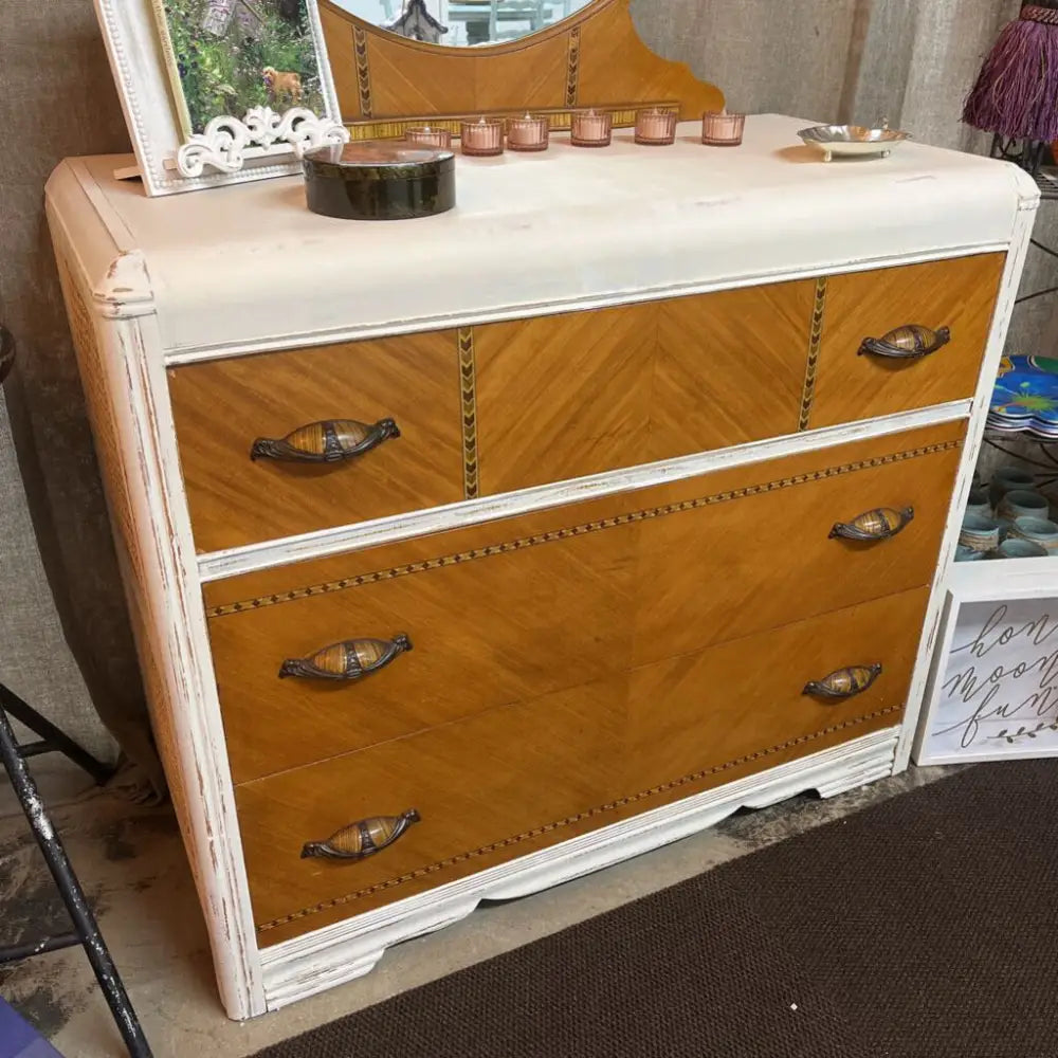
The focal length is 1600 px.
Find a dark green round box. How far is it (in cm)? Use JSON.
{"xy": [379, 180], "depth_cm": 166.1}
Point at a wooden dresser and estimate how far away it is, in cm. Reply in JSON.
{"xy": [529, 509], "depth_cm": 180.8}
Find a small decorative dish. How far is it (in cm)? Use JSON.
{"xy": [853, 140], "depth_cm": 200.2}
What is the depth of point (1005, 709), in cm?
238.0
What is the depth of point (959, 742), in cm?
237.5
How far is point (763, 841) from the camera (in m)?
2.228
